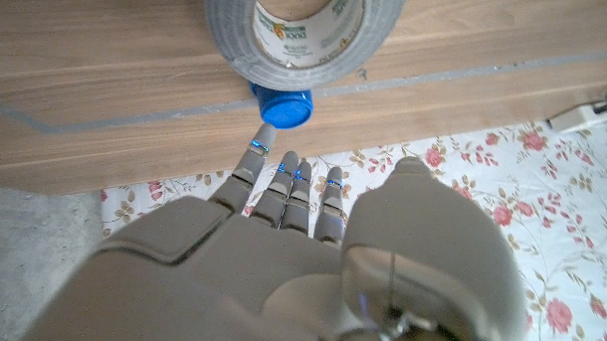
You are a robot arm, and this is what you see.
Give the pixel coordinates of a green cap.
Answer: green cap not found
How much distance separates the camera from the spot at pixel (x=372, y=78)? No need to be exact. Don't use digits.
Answer: thirty-one centimetres
Where in the image can you see a grey duct tape roll?
Answer: (x=297, y=29)
Point to a blue bottle cap.
Answer: (x=286, y=105)
